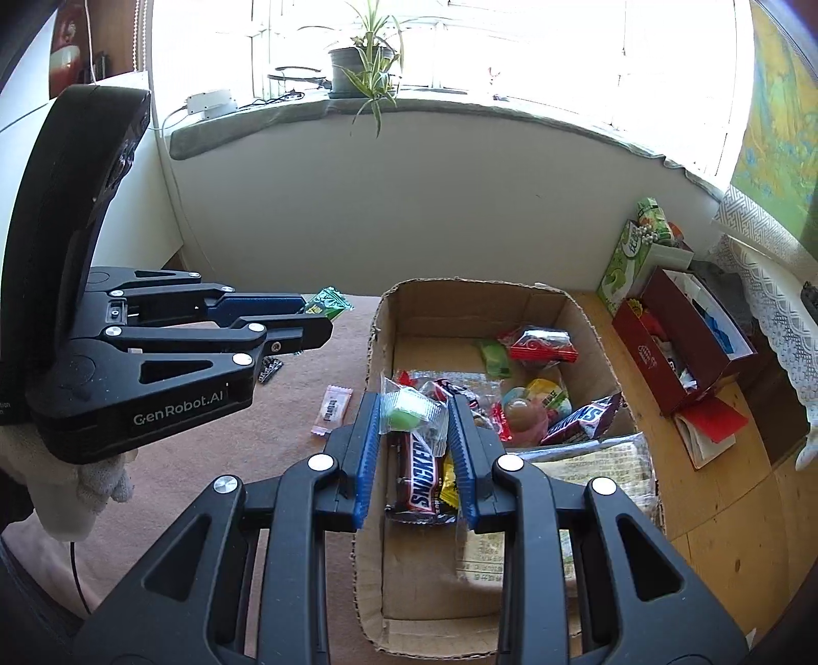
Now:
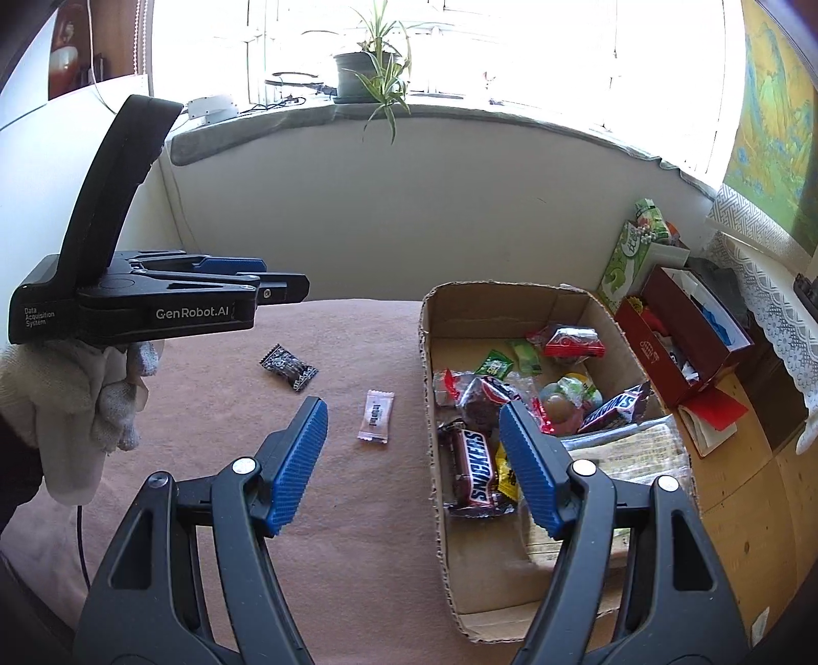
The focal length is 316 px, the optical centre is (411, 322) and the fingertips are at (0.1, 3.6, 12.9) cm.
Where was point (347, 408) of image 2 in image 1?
[305, 402]
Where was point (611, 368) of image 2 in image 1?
[583, 375]
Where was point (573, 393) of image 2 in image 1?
[540, 400]
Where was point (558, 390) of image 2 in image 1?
[523, 395]
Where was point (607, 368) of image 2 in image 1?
[580, 375]
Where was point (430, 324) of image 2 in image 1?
[391, 321]
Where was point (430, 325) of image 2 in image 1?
[392, 322]
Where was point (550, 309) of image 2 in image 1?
[522, 309]
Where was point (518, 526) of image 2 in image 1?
[456, 538]
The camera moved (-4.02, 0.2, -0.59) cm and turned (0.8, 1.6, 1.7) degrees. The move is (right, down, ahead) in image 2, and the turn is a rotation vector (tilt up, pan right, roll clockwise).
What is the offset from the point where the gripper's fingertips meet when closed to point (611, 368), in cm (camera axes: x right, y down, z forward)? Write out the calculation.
Match in image 1: (583, 375)
Lens distortion: too large to triangulate
Estimated depth ≈ 23.8 cm
Right of the camera ≈ 17.8 cm
Down from the camera ≈ 4.0 cm
Offset = (right, down, depth) - fingertips = (17.8, 4.0, 23.8) - (0.1, 3.6, 12.9) = (17.7, 0.4, 10.9) cm
If I closed now, would that point be between the fingertips? no
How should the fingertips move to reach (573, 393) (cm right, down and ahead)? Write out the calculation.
Match in image 1: (540, 400)
Lens distortion: too large to triangulate
Estimated depth ≈ 21.9 cm
Right of the camera ≈ 12.7 cm
Down from the camera ≈ 5.5 cm
Offset = (right, down, depth) - fingertips = (12.7, 5.5, 21.9) - (0.1, 3.6, 12.9) = (12.6, 1.9, 9.0) cm
If I closed now, would that point be between the fingertips? no
